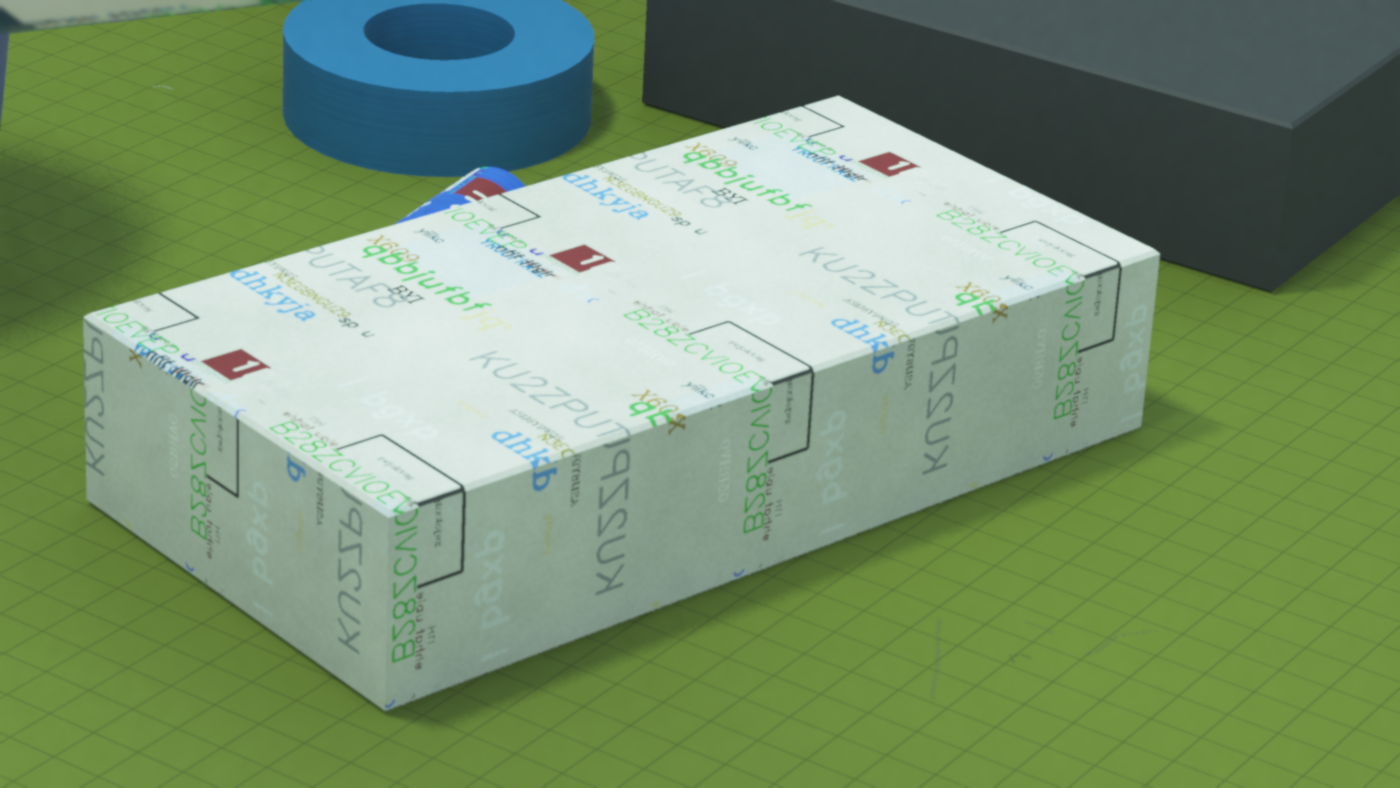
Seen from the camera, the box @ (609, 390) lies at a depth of 70 centimetres.
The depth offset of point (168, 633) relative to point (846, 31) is -17 centimetres.
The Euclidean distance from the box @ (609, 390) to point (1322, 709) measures 13 centimetres.
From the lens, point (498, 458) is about 67 centimetres away.
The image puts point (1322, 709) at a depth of 69 centimetres.
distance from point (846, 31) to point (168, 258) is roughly 15 centimetres
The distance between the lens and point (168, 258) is 82 centimetres.
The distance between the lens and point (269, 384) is 69 centimetres.
